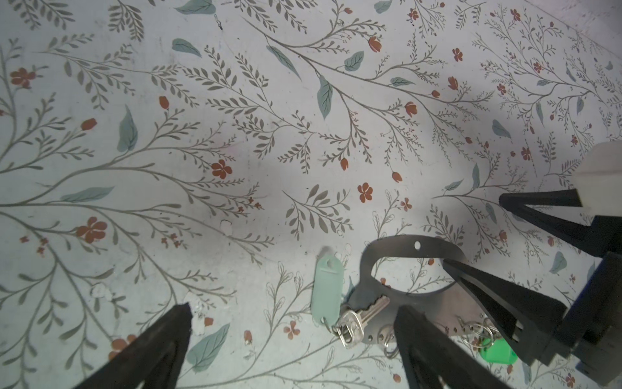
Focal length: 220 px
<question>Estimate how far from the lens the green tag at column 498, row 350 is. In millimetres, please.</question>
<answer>About 206 mm from the camera.</answer>
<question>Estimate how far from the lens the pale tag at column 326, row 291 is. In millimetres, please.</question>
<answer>About 178 mm from the camera.</answer>
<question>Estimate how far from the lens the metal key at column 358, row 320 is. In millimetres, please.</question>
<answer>About 181 mm from the camera.</answer>
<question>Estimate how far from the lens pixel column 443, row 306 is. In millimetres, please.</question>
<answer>About 205 mm from the camera.</answer>
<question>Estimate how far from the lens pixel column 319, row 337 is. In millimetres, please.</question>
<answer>About 171 mm from the camera.</answer>
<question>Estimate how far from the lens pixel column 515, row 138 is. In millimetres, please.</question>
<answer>About 267 mm from the camera.</answer>
